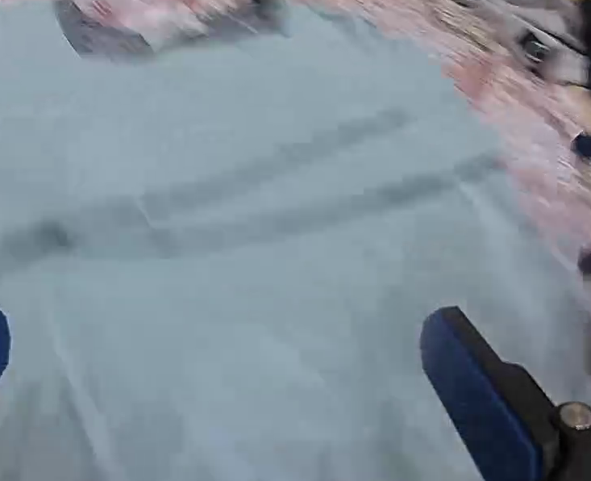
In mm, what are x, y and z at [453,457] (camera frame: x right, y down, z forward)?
(76, 101, 209)

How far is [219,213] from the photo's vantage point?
21.1 cm

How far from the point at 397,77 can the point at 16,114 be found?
9.62 inches

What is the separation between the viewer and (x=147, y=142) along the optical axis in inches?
8.35

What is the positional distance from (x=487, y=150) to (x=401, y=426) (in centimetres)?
21.1

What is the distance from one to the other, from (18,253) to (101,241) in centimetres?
3.1

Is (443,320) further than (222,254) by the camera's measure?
No

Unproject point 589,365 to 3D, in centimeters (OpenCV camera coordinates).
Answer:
(18.8, 8.2, 26.9)

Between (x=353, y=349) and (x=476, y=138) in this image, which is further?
(x=476, y=138)

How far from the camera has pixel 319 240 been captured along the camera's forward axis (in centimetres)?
23.1

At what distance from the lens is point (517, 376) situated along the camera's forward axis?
0.290 ft

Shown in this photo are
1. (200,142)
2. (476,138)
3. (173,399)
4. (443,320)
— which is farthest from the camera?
(476,138)

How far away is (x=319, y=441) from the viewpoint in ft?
0.60

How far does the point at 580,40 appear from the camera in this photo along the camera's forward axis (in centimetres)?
67.2

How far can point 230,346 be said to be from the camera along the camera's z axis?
0.602 feet

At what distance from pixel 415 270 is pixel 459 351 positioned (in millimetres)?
150

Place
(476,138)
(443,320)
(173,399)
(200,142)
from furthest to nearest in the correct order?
(476,138), (200,142), (173,399), (443,320)

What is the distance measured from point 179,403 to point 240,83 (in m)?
0.18

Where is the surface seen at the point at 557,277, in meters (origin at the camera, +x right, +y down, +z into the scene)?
(0.173, 0.028, 0.296)

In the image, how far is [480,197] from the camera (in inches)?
11.71

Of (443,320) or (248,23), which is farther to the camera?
(248,23)

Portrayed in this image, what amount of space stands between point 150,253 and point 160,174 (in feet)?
0.13

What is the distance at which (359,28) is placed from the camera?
34.9 cm
